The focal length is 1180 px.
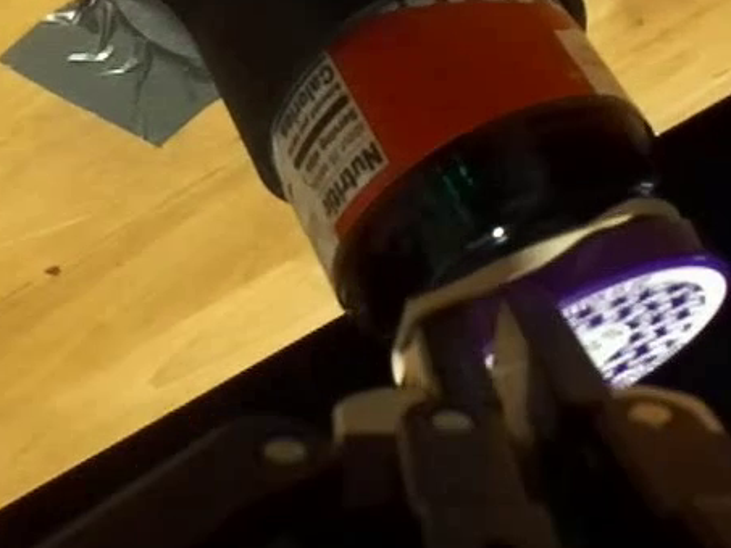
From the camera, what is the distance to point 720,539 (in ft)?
0.339

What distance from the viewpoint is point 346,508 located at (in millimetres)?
122

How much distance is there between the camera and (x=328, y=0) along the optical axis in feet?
0.766

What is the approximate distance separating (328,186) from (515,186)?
0.125 ft

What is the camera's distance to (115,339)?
448mm

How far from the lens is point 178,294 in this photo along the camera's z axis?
1.443 ft

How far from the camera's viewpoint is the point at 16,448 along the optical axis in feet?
1.620

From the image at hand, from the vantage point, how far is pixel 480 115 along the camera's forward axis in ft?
0.716

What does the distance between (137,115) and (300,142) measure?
11.4 cm

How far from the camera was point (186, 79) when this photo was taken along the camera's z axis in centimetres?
33.1

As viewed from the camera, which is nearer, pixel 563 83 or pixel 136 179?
pixel 563 83

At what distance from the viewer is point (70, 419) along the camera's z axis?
1.613 ft

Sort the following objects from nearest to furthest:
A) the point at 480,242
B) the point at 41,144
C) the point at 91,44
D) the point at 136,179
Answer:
1. the point at 480,242
2. the point at 91,44
3. the point at 41,144
4. the point at 136,179

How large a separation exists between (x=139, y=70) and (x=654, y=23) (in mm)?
197

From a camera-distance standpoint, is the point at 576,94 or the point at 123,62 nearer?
the point at 576,94

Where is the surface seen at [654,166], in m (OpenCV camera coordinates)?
(0.054, -0.021, 0.229)

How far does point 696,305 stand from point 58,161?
0.620 feet

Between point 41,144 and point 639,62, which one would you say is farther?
point 639,62

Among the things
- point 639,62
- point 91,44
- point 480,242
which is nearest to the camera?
point 480,242

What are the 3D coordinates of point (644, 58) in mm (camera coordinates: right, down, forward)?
(102, -80, 442)

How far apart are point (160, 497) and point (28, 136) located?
0.231 m

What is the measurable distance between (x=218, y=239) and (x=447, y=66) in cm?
20.9

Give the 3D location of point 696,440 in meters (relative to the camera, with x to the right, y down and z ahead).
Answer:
(0.034, 0.017, 0.129)
